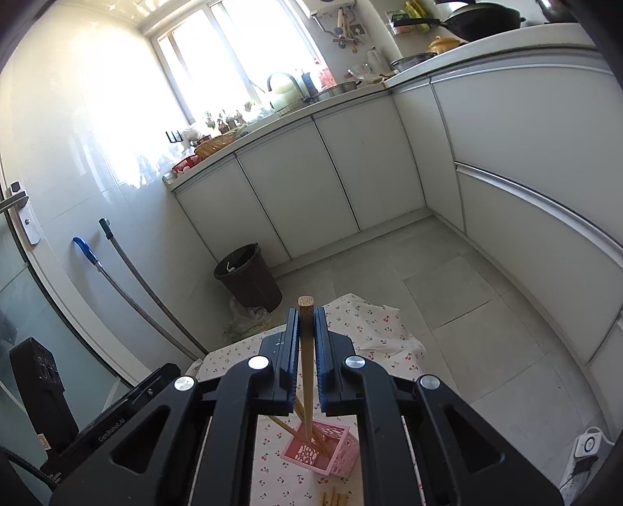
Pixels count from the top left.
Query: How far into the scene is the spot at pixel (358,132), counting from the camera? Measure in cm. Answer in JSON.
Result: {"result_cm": 99.5}
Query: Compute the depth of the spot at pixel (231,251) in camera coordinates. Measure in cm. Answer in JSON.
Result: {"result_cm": 128.1}
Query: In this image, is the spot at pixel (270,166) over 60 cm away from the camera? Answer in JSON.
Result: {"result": true}
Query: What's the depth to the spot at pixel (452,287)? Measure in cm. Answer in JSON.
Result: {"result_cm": 78.4}
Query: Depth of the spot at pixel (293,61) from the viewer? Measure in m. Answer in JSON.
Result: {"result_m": 1.245}
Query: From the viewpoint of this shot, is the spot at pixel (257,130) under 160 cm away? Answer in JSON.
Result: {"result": true}
